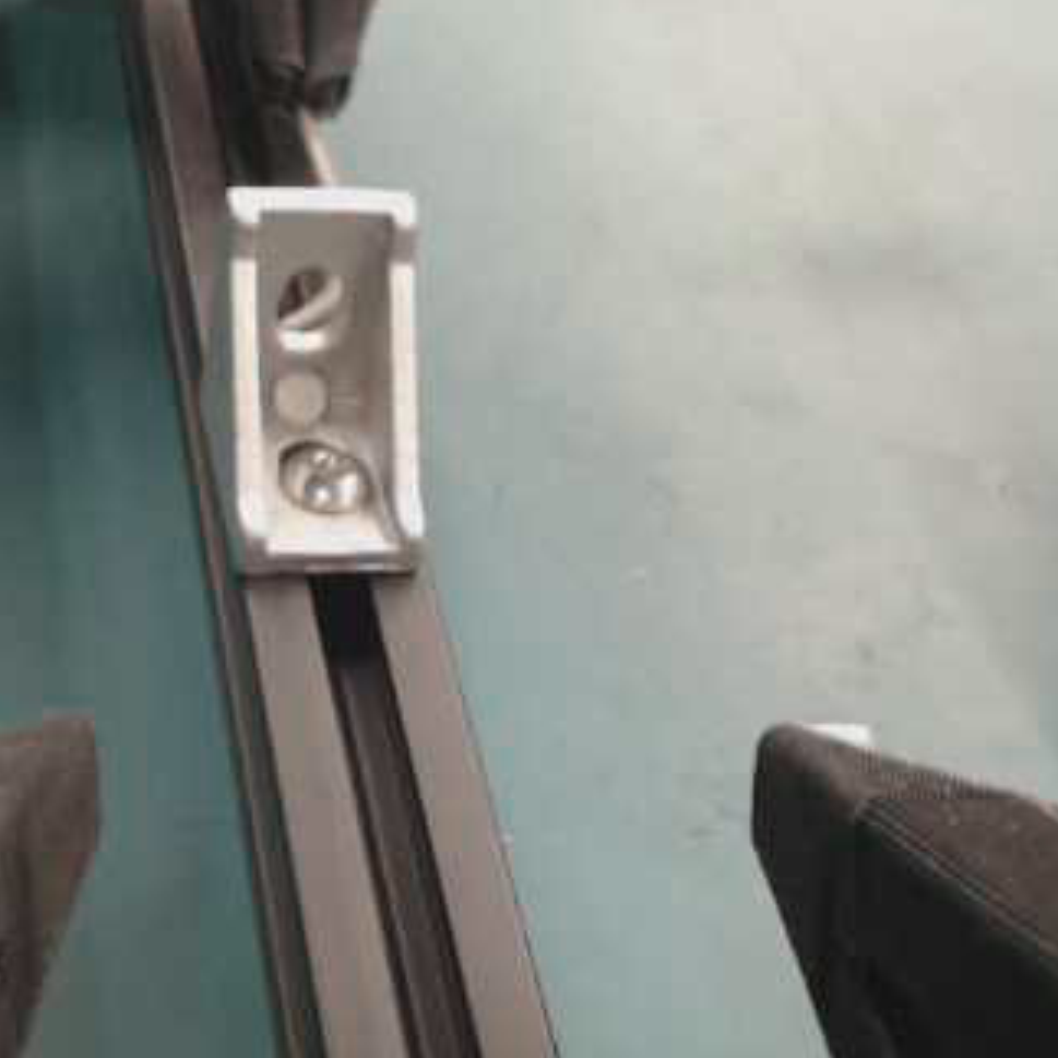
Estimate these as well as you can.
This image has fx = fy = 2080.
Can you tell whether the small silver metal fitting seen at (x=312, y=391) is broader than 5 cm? no
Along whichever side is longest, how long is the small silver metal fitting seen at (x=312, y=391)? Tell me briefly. around 3.8 cm
